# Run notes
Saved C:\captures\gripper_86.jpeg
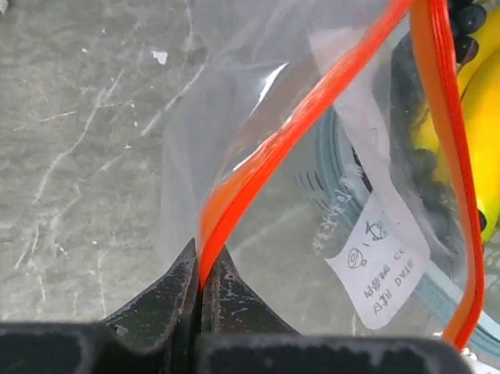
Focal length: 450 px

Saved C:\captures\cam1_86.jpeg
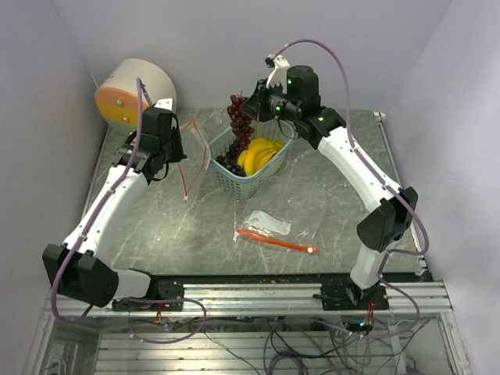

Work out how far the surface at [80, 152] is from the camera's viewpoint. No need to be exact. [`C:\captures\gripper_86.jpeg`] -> ~364 mm
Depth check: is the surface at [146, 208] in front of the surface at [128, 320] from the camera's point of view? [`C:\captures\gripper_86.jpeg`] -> no
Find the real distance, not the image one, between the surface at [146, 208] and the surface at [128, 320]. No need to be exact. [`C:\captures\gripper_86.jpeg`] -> ~298 mm
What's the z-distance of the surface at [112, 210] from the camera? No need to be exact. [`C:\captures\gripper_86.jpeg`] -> ~367 mm
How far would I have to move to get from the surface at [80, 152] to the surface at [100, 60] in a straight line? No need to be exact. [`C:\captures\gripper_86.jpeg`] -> ~79 mm
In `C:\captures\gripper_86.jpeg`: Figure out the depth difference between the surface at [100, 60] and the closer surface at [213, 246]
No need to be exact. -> ~241 mm
